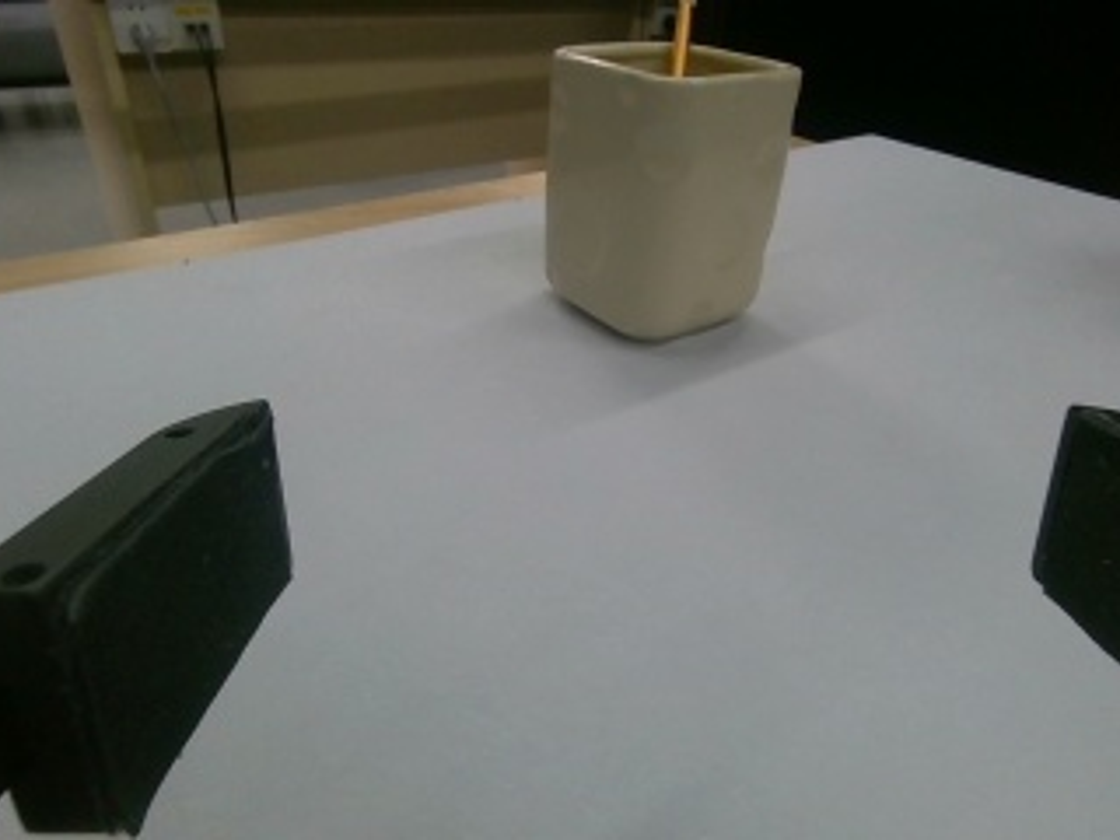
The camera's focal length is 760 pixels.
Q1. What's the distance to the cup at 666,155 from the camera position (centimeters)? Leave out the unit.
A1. 27.8

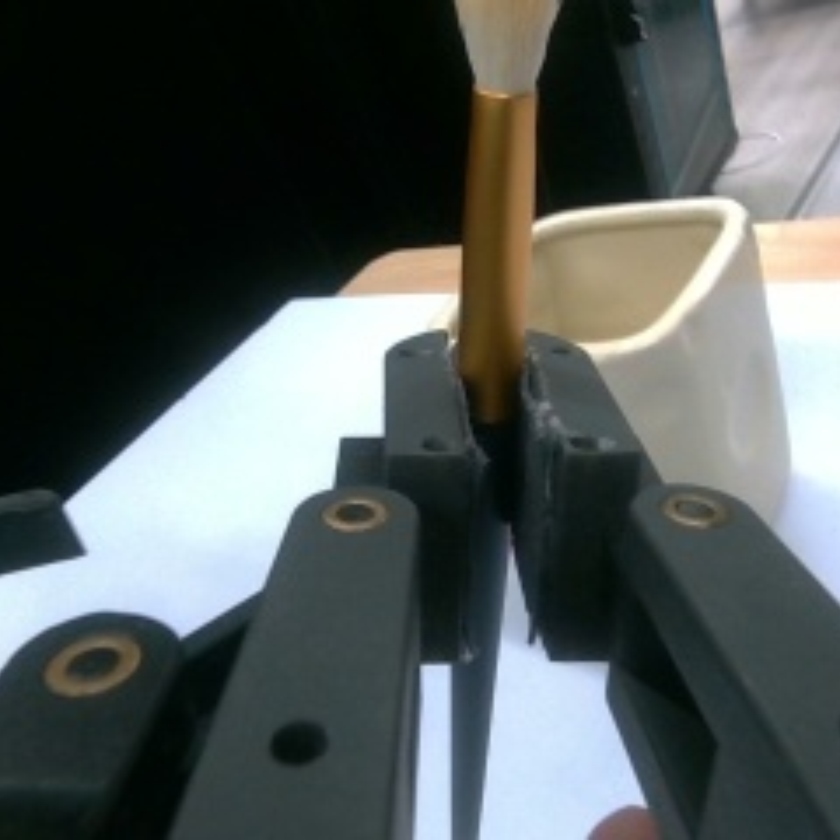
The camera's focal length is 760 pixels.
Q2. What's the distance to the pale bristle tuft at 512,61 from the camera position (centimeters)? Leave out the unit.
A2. 9.2

